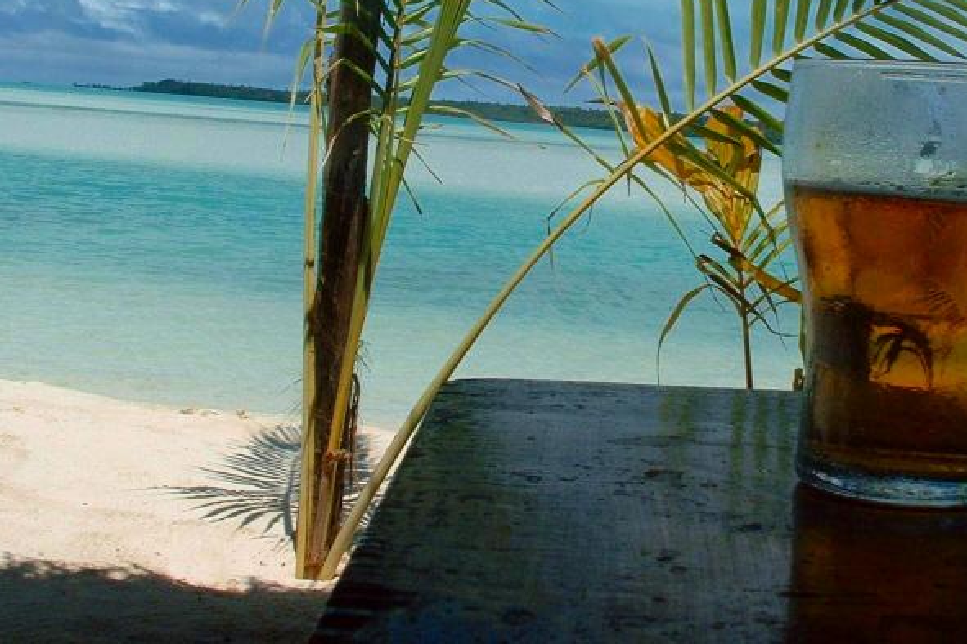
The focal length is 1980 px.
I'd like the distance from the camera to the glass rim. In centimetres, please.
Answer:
54.8
